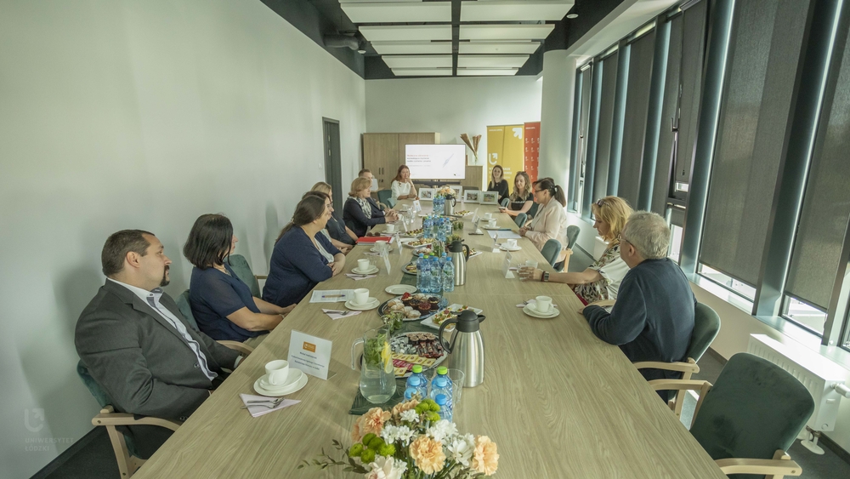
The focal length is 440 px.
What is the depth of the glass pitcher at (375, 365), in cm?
145.2
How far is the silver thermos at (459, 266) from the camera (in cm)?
276.2
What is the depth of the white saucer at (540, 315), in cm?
224.5
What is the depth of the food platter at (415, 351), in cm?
176.2
